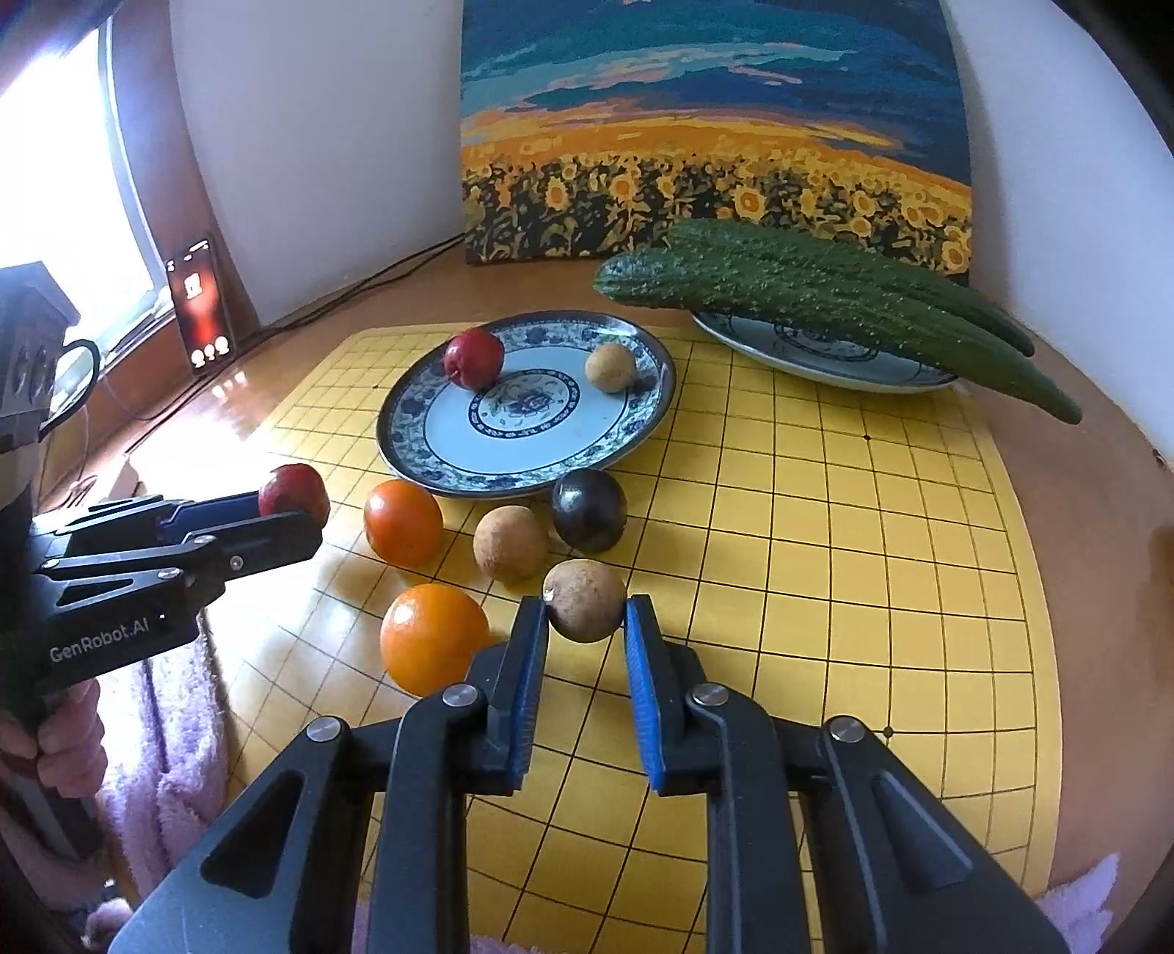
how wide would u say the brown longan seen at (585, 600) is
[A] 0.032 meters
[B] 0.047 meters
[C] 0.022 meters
C
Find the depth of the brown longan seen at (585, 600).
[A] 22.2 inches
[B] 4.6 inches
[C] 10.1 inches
B
